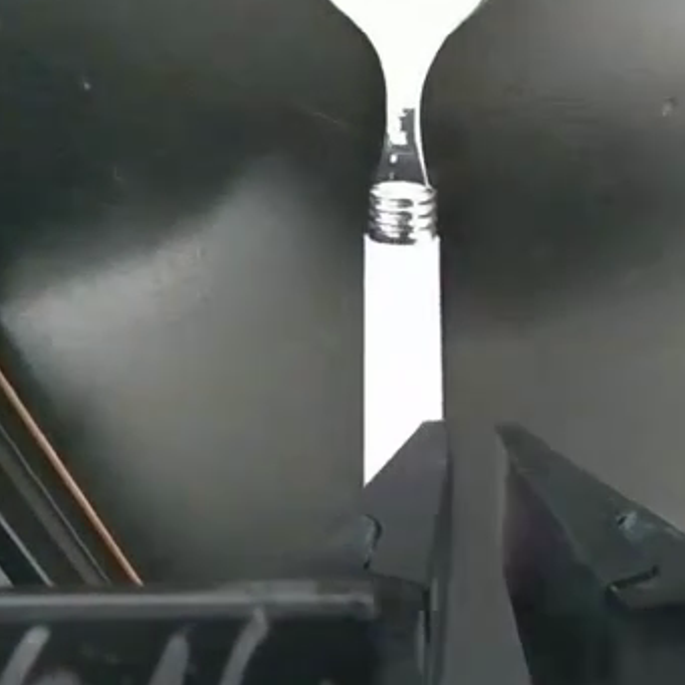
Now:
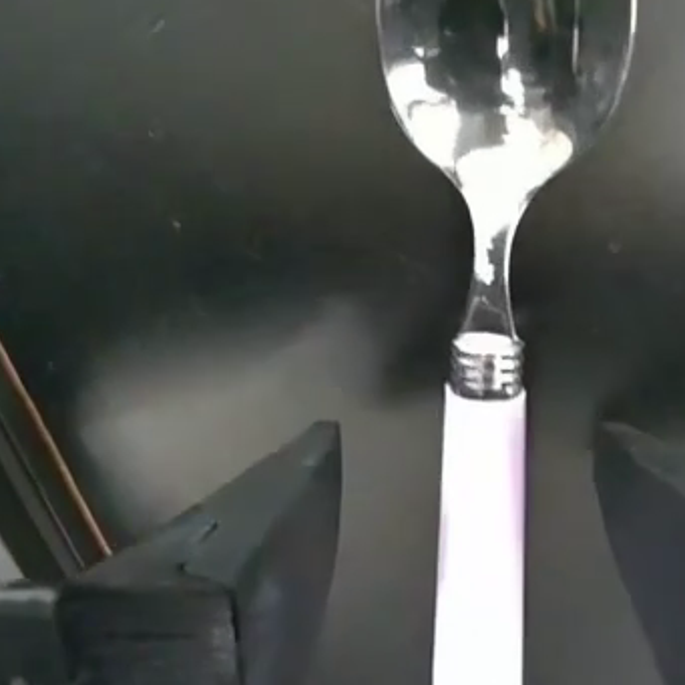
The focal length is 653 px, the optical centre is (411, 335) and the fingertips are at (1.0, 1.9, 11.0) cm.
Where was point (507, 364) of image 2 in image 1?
[422, 210]
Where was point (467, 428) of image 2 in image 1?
[386, 271]
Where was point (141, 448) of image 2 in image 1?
[68, 329]
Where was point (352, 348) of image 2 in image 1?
[277, 208]
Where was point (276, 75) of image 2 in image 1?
out of view
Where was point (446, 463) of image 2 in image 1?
[368, 307]
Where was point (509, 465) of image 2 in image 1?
[425, 304]
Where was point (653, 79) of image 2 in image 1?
out of view
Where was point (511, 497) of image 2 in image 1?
[430, 335]
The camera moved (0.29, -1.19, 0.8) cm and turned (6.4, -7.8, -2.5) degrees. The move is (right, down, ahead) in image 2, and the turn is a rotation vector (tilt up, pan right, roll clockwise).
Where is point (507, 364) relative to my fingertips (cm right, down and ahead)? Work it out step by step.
Same point in image 1: (422, 210)
Lens distortion: small
Corrected for the turn = (422, 210) rotated by (-6.4, 7.8, 2.5) degrees = (515, 286)
Shift in y = 286 - 364 = -78 px
Pixels from centre = 286 - 335 = -49 px
Depth = (focal length * move down - pixels from centre * move ahead) / shift = (653 * (-1.19) - (-49) * 0.8) / (-78) = (-777.07 - (-39.2)) / (-78) = -737.87 / (-78) = 9.5 cm
Right of the camera = (x - centre x) * depth / focal length = (507 - 411) * 9.5 / 653 = 1.4 cm
Down from the camera = (y - centre y) * depth / focal length = (364 - 335) * 9.5 / 653 = 0.4 cm
From the fingertips = (right, down, depth) - fingertips = (1.4, 0.4, 9.5) - (1.0, 1.9, 11.0) = (0.4, -1.5, -1.5) cm
Between the fingers? no
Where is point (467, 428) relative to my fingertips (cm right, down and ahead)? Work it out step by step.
Same point in image 1: (386, 271)
Lens distortion: small
Corrected for the turn = (386, 271) rotated by (-6.4, 7.8, 2.5) degrees = (476, 345)
Shift in y = 345 - 428 = -83 px
Pixels from centre = 345 - 335 = 10 px
Depth = (focal length * move down - pixels from centre * move ahead) / shift = (653 * (-1.19) - 10 * 0.8) / (-83) = (-777.07 - 8) / (-83) = -785.07 / (-83) = 9.5 cm
Right of the camera = (x - centre x) * depth / focal length = (467 - 411) * 9.5 / 653 = 0.8 cm
Down from the camera = (y - centre y) * depth / focal length = (428 - 335) * 9.5 / 653 = 1.4 cm
From the fingertips = (right, down, depth) - fingertips = (0.8, 1.4, 9.5) - (1.0, 1.9, 11.0) = (-0.2, -0.5, -1.5) cm
Between the fingers? maybe
